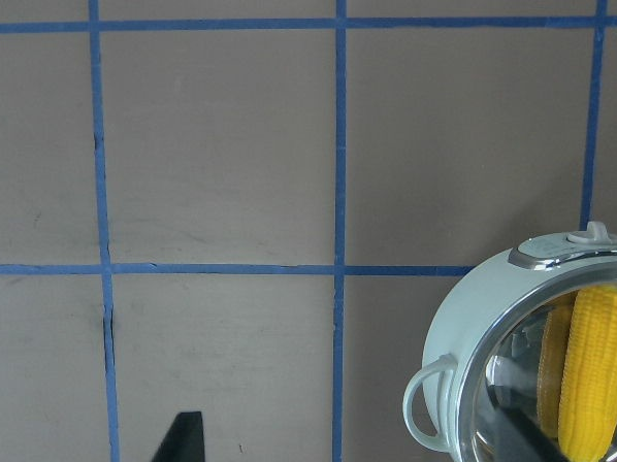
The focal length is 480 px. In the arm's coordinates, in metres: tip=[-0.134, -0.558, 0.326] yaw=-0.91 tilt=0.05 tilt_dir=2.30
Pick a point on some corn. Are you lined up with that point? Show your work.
Corn: at (602, 334)
Spot straight below the gripper: (335, 270)
Error right in the image ≈ 0.216 m
Error up in the image ≈ -0.039 m
Image right, in the arm's axes = (cos(yaw), sin(yaw)) = (cos(-0.91), sin(-0.91)) = (0.614, -0.790)
Image up, in the arm's axes = (-sin(yaw), cos(yaw)) = (0.790, 0.614)
Move = error right * image right + error up * image up = 0.216 * (0.614, -0.790) + (-0.039) * (0.790, 0.614) = (0.102, -0.195) m
Goal = tip + move = (-0.134, -0.558) + (0.102, -0.195) = (-0.032, -0.753) m
Length of the move = sqrt(0.102^2 + (-0.195)^2) = 0.220 m
Lined up (within 0.02 m)? 0.220 >= 0.02, so no
